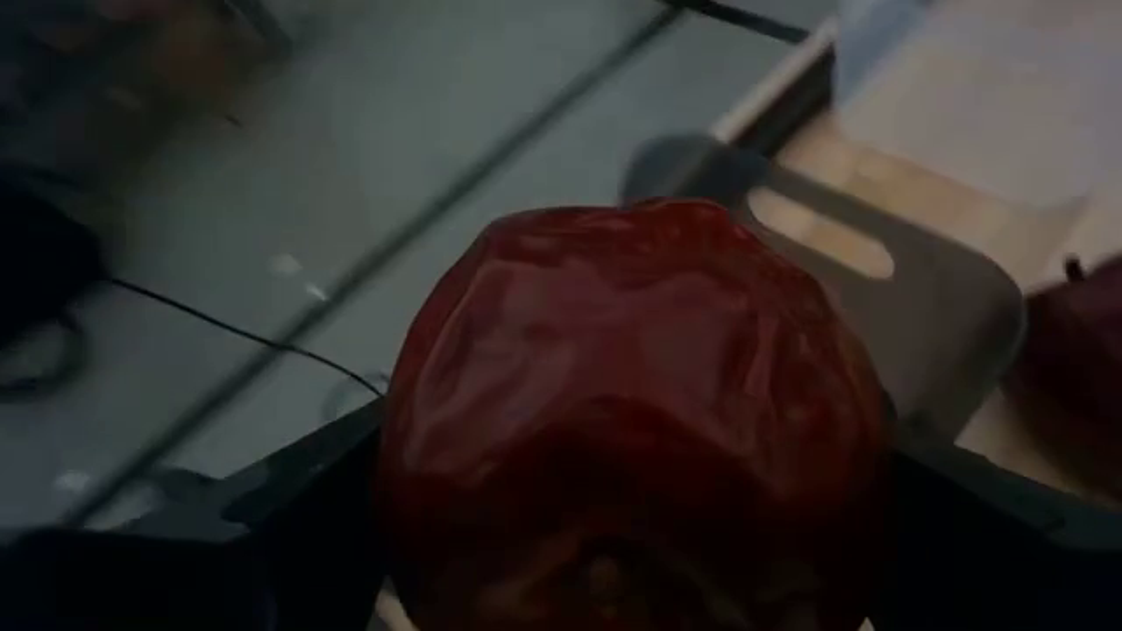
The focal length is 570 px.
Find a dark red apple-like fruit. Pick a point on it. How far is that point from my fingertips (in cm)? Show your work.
Where the fingertips would meet: pixel (617, 420), depth ≈ 11.0 cm
Dark red apple-like fruit: pixel (632, 412), depth ≈ 6.5 cm
Forward = object depth − fingertip depth = 6.5 − 11.0 = -4.5 cm
Right of the fingertips ≈ -0.2 cm
Down from the fingertips ≈ -0.9 cm
Distance = √(forward² + right² + down²) = √((-4.5)² + (-0.2)² + (-0.9)²) = 4.6 cm
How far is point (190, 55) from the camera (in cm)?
231.0
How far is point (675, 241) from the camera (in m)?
0.081
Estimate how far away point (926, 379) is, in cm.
16.5
